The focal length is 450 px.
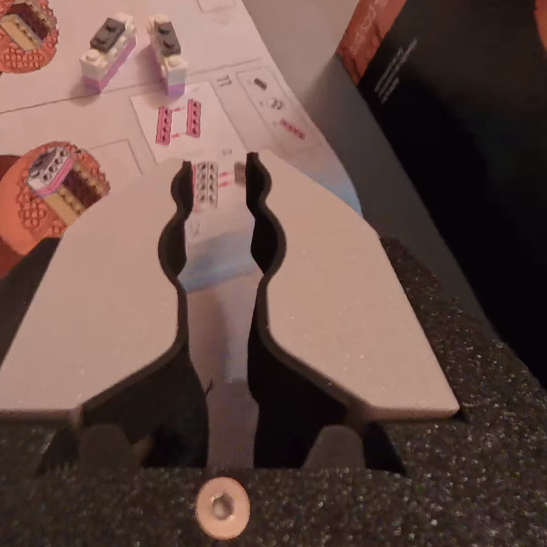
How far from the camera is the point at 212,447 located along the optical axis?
0.518ft

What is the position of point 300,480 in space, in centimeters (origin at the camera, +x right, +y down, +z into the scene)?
(0.2, 2.3, 5.7)

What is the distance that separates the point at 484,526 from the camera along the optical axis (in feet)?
0.18

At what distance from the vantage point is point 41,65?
0.18m

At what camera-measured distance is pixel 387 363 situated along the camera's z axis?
7.5 centimetres

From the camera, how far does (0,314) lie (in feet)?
0.24

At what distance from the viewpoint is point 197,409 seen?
0.523ft

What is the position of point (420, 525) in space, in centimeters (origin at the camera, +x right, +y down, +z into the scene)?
(1.5, 2.6, 5.5)

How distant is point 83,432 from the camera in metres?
0.06

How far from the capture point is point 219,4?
0.21 meters

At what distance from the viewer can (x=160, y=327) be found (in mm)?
75
